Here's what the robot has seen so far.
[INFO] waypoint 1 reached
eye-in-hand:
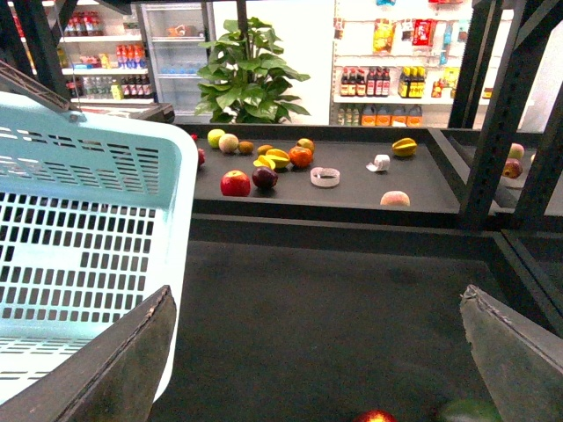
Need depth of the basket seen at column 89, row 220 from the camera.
484 mm

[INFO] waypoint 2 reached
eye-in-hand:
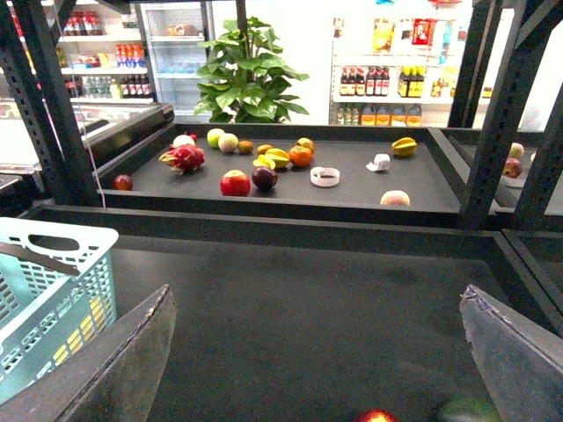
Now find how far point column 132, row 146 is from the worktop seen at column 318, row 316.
1079 mm

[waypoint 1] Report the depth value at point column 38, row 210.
465 mm

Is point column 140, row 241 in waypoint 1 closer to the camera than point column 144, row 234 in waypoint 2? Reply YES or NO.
YES

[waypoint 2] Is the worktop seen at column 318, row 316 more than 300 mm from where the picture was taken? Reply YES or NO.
YES

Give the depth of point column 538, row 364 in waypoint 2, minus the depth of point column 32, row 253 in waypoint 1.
-387 mm

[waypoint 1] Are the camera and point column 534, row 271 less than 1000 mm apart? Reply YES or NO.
YES

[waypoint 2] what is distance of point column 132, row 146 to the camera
1384 mm

